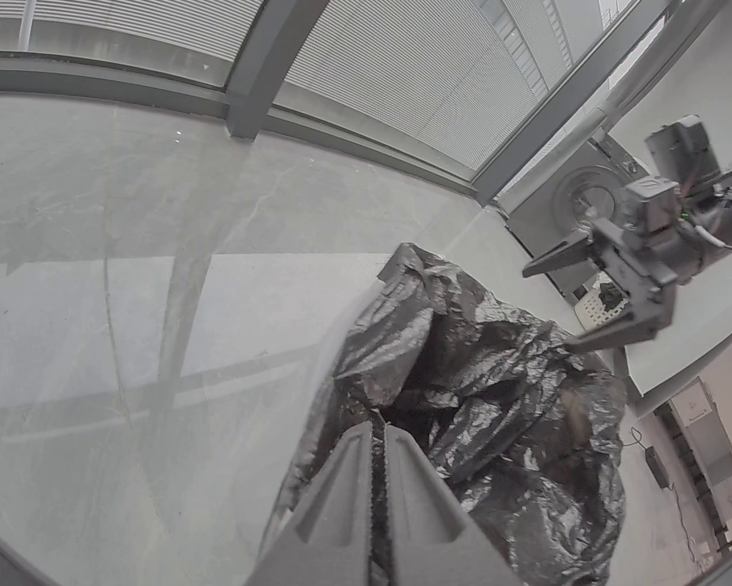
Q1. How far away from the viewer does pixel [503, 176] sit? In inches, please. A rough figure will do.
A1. about 63 inches

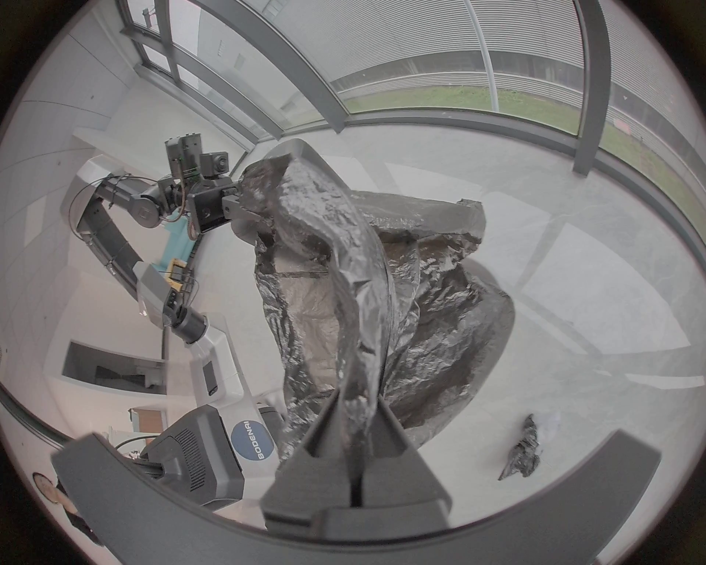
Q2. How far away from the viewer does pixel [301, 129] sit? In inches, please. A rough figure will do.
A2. about 63 inches

